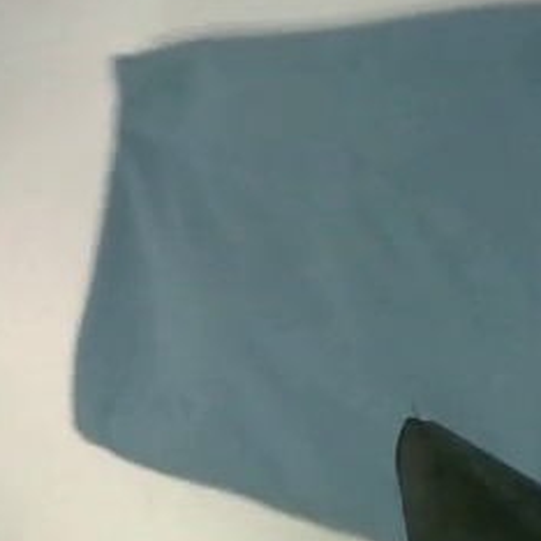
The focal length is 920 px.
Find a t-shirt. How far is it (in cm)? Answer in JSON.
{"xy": [357, 283], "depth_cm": 40.4}
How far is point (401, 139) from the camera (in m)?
0.390
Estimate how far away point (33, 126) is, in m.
0.576
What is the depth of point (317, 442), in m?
0.420
